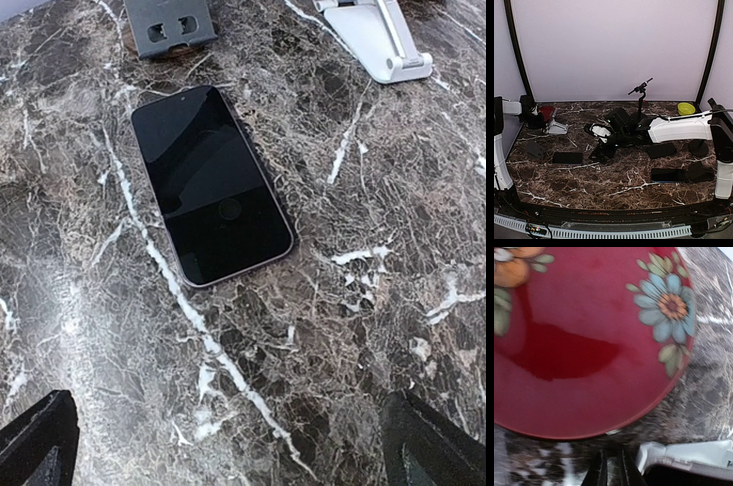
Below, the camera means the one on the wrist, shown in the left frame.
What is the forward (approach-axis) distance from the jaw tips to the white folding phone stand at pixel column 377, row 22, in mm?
The gripper's remaining advance to be level with the white folding phone stand at pixel column 377, row 22 is 274 mm.
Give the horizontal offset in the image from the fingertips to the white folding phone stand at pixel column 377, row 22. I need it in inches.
The lateral offset of the white folding phone stand at pixel column 377, row 22 from the gripper fingertips is 5.3 in right.
